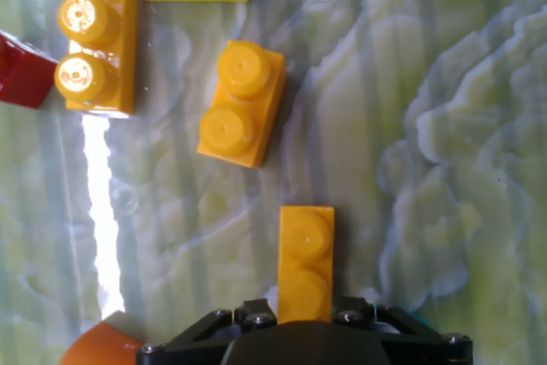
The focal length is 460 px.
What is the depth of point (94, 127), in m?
0.28
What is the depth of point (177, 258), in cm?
28.0
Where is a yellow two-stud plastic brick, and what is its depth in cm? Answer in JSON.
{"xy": [305, 261], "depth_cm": 24.1}
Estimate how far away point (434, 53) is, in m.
0.28
